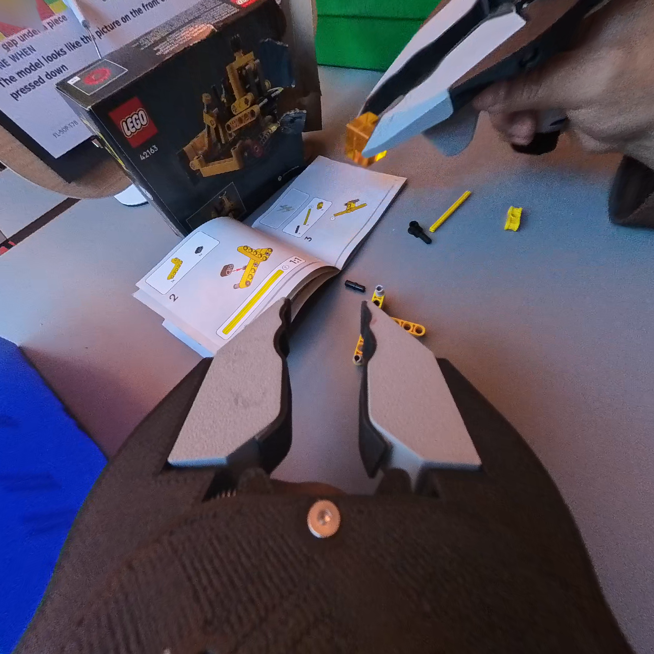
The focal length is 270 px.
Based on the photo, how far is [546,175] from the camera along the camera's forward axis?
24.2 cm

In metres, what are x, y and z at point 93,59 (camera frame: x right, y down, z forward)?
(-0.170, -0.195, 0.200)

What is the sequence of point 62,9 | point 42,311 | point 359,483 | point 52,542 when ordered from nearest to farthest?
point 52,542, point 359,483, point 62,9, point 42,311

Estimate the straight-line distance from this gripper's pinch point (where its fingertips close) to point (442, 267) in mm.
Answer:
115

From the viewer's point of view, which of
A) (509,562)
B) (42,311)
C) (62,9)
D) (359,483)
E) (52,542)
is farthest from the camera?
(42,311)

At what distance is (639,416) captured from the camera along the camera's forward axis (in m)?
0.15

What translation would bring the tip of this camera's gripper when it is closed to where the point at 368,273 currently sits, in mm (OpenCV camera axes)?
(34, -28, 70)

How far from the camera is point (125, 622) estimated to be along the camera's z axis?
3.9 cm

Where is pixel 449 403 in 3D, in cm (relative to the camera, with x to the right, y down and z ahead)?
(3.4, 2.2, 7.7)

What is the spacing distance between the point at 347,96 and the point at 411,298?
304 millimetres

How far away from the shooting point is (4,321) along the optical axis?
0.827 feet

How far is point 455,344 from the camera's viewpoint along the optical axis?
0.611 feet

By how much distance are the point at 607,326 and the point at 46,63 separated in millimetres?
413

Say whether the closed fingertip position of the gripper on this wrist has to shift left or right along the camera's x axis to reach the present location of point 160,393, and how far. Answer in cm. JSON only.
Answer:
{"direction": "left", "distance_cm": 12.1}

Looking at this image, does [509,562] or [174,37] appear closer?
[509,562]

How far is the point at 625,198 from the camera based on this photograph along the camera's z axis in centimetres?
20.7

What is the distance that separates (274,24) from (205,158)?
3.94 inches

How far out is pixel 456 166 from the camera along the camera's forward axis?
0.26 metres

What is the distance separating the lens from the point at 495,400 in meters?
0.17

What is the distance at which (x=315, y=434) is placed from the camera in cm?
17.4

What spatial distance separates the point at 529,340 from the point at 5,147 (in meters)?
0.37

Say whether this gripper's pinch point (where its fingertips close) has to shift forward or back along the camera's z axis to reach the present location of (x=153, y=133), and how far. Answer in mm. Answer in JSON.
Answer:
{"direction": "forward", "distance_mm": 21}

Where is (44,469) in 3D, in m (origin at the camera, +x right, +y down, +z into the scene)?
(-0.135, 0.068, 0.132)

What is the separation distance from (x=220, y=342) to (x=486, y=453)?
0.14m

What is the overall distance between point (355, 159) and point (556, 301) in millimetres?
182

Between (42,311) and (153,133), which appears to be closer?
(153,133)

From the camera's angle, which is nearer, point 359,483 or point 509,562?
point 509,562
